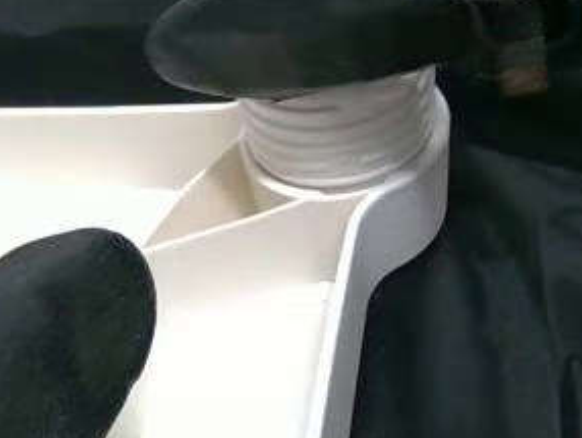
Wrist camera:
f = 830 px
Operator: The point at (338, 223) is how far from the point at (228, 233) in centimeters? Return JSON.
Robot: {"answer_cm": 2.7}
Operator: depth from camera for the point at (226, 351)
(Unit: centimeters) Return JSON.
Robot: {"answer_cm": 19.0}
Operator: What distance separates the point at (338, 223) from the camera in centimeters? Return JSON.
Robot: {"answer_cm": 19.8}
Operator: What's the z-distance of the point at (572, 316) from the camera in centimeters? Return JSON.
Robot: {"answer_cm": 20.4}
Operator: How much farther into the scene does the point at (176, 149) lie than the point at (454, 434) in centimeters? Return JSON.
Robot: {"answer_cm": 3.7}
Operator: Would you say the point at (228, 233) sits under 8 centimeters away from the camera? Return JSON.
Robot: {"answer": false}
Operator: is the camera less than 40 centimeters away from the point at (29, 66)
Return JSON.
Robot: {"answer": true}
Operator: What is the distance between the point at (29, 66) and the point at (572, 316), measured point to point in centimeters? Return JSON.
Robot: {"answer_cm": 19.8}
